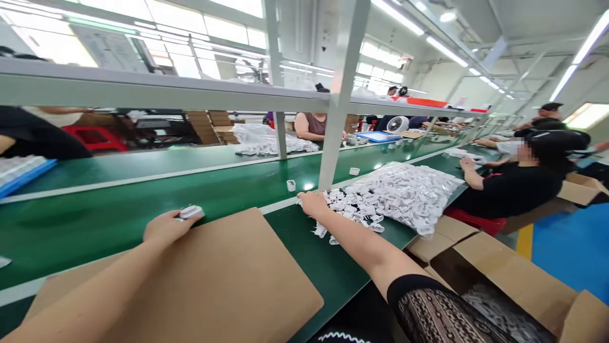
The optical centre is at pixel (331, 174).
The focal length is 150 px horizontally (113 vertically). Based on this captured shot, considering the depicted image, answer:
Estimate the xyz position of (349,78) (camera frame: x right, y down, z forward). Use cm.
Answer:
(4.1, -29.5, 34.6)

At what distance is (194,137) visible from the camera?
8.559ft

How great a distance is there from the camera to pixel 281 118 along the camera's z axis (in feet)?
2.43

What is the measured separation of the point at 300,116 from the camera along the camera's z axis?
4.112 feet

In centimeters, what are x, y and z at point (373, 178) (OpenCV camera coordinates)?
(18.2, 2.9, 66.0)

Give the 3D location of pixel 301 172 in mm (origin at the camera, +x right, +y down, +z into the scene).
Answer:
(-214, -17, 1033)

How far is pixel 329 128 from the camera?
1.390ft

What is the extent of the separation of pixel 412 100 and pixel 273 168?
3.194ft

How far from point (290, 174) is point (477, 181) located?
1.08 meters

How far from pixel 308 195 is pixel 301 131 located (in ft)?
3.22

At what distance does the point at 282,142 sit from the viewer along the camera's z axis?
32.30 inches

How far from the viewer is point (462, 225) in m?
0.70

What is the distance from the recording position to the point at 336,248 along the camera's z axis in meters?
0.40

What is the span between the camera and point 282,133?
775 mm

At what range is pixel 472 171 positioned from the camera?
0.89m

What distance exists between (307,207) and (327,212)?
8.0cm

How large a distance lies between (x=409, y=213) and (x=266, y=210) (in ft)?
1.58
